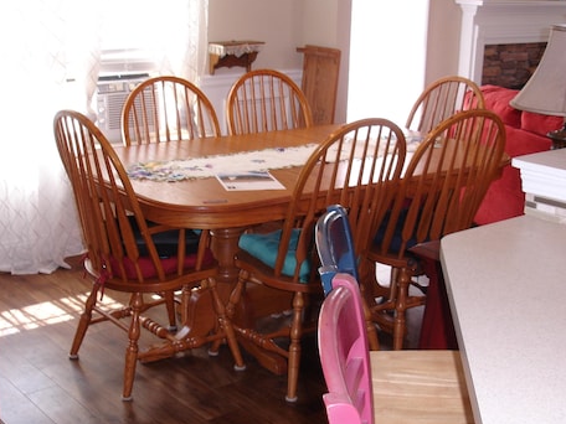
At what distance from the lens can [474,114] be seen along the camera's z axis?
2.89m

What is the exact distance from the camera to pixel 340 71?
16.2ft

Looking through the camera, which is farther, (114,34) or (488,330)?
(114,34)

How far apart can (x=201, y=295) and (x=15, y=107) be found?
4.71ft

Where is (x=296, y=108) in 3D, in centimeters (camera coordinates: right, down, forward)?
(7, -59, 483)

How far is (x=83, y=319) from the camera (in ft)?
10.1

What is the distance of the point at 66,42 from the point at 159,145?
894 mm

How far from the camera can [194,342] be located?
9.85ft

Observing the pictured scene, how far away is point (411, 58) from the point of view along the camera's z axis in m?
5.55

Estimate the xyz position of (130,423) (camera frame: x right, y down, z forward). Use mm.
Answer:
(-481, 670, 2683)

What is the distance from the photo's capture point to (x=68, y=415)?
8.94ft

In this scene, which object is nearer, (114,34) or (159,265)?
(159,265)

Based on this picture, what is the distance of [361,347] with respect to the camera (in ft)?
4.73

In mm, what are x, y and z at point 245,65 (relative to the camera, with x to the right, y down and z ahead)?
(-210, -814, 4730)

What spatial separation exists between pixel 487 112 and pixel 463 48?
294 cm

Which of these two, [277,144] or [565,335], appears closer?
[565,335]

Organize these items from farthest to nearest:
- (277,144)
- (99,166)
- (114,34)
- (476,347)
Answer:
(114,34)
(277,144)
(99,166)
(476,347)

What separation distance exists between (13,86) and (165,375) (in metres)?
1.61

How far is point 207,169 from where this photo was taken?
3.04 meters

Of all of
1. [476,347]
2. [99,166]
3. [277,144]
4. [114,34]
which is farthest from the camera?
[114,34]

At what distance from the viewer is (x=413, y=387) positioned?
5.53 ft

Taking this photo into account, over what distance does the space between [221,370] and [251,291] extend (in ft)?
1.11

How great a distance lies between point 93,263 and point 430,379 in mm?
1469
